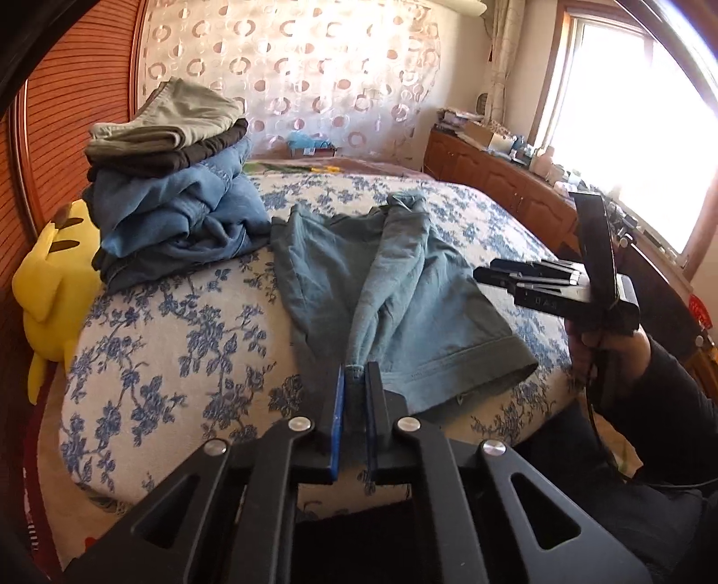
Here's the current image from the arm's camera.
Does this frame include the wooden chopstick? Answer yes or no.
no
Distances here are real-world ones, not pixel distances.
The spot at pixel (477, 336) and the spot at pixel (470, 180): distance? Answer in a sentence.
I'd say 1.869 metres.
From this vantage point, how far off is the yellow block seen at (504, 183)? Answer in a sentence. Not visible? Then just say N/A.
N/A
Can you see the wooden cabinet? Answer yes or no.
yes
